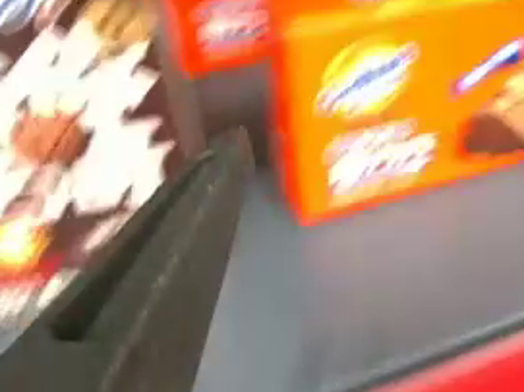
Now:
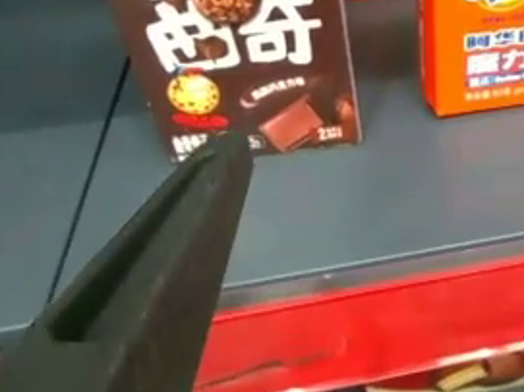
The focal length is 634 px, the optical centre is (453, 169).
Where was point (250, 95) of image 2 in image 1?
[87, 233]
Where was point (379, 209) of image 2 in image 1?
[257, 344]
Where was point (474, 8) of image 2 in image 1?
[336, 117]
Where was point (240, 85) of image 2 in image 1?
[74, 225]
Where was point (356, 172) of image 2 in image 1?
[224, 300]
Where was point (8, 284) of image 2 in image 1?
out of view
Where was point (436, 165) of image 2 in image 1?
[312, 279]
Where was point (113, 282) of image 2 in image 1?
on the gripper
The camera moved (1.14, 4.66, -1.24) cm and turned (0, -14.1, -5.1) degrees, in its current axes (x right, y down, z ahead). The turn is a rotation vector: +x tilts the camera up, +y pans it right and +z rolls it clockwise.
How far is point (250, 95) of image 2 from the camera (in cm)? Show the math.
Same point in image 1: (87, 233)
Lens distortion: small
With the camera's turn undone = (87, 233) rotated by (0, 14.1, 5.1) degrees = (269, 204)
Parallax in y = 204 − 95 = 109 px
Pixels from centre = 204 − 169 = 35 px
Depth = (focal length × move down − pixels from centre × move ahead) / parallax = (634 × 4.66 − 35 × (-1.24)) / 109 = (2954.44 − (-43.4)) / 109 = 2997.84 / 109 = 27.5 cm
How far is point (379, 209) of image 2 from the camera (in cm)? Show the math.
Same point in image 1: (257, 344)
Lens distortion: small
With the camera's turn undone = (257, 344) rotated by (0, 14.1, 5.1) degrees = (405, 325)
Parallax in y = 325 − 209 = 116 px
Pixels from centre = 325 − 169 = 156 px
Depth = (focal length × move down − pixels from centre × move ahead) / parallax = (634 × 4.66 − 156 × (-1.24)) / 116 = (2954.44 − (-193.44)) / 116 = 3147.88 / 116 = 27.1 cm
